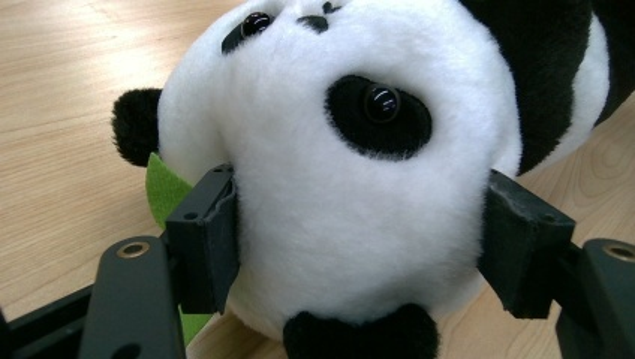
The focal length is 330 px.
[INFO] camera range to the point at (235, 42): 8.9 centimeters.
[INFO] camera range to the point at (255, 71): 9.1 centimeters.
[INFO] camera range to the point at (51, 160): 15.5 centimeters.
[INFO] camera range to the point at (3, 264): 12.4 centimeters.
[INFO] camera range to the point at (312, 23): 9.1 centimeters.
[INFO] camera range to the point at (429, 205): 7.4 centimeters.
